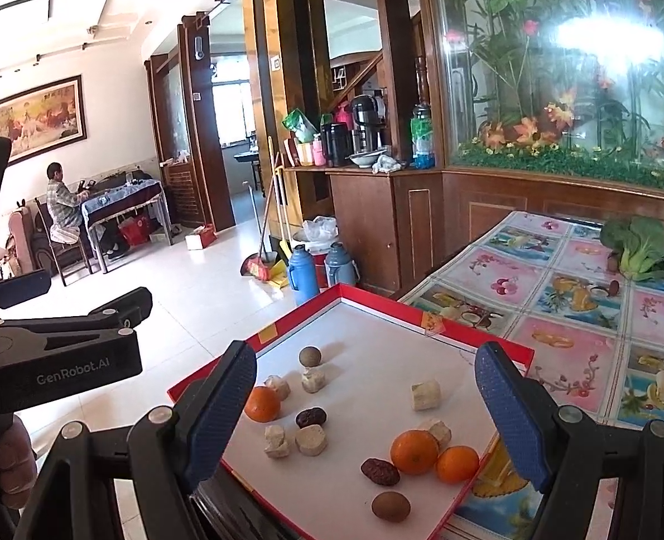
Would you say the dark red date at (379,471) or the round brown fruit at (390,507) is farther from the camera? I'd go with the dark red date.
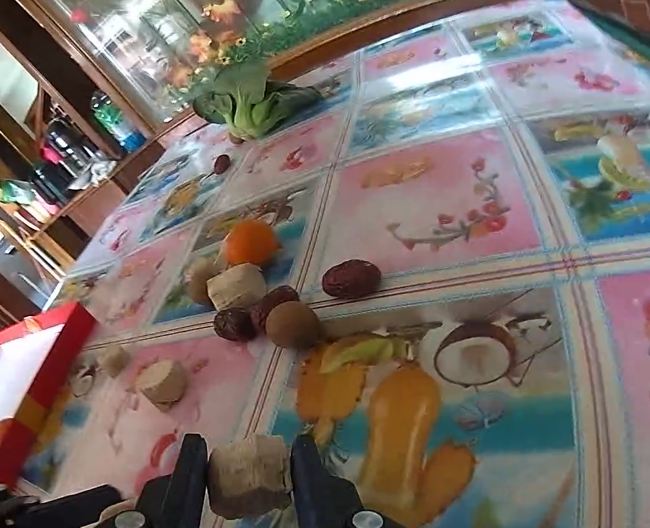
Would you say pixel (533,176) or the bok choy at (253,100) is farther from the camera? I'd go with the bok choy at (253,100).
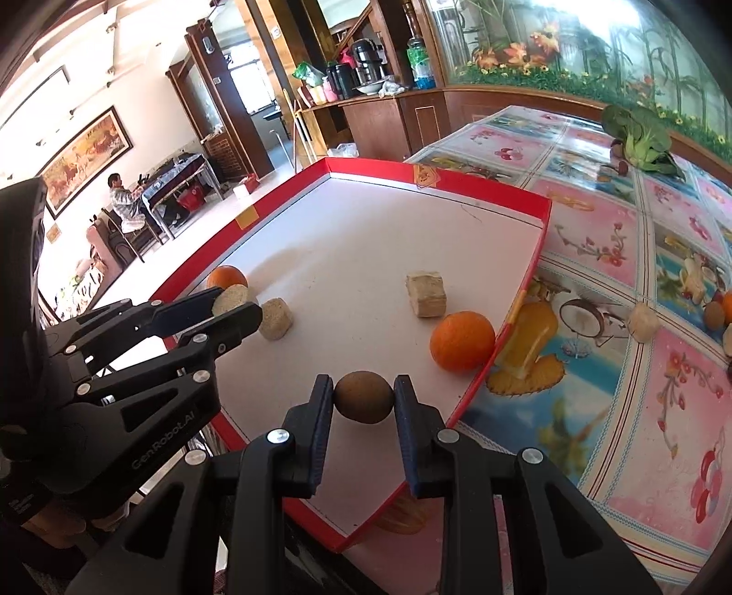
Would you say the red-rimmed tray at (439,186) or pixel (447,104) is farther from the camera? I'd go with pixel (447,104).
